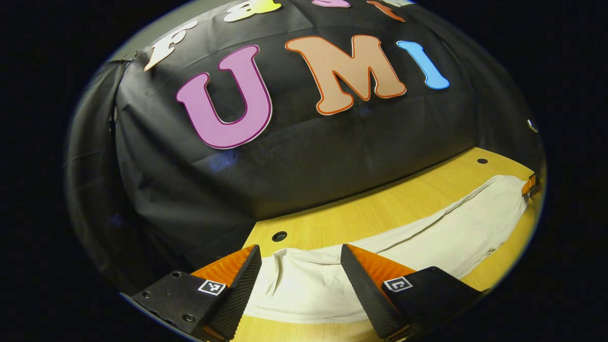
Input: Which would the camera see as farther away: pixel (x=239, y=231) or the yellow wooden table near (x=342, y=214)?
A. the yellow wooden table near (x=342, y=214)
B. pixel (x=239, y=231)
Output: B. pixel (x=239, y=231)
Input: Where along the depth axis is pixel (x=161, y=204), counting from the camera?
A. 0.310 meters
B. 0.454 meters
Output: B. 0.454 meters
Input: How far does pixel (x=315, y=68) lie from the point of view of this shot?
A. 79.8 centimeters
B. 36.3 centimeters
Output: B. 36.3 centimeters
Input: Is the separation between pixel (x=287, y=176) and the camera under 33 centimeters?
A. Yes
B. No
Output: B. No
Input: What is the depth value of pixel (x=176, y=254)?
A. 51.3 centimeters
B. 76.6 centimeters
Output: A. 51.3 centimeters
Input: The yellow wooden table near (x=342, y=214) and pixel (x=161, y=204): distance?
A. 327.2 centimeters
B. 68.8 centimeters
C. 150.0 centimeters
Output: B. 68.8 centimeters
